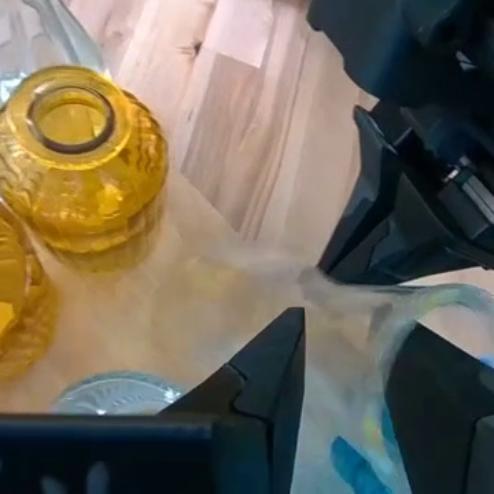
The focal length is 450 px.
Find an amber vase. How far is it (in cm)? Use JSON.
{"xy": [77, 144], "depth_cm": 13.9}
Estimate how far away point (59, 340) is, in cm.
20.5
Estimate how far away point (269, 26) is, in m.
0.349
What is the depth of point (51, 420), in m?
0.035
